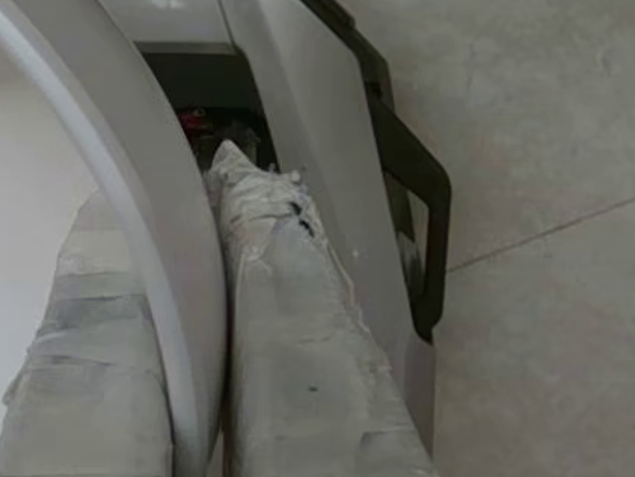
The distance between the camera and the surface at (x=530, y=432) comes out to one hundred nineteen centimetres.
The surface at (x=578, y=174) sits one hundred five centimetres from the camera.
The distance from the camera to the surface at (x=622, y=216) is one hundred six centimetres.
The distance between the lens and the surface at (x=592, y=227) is one hundred seven centimetres.
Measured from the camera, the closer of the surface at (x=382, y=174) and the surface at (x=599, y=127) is the surface at (x=382, y=174).
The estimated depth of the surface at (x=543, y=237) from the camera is one hundred eight centimetres.
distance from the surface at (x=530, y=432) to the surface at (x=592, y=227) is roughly twenty-seven centimetres
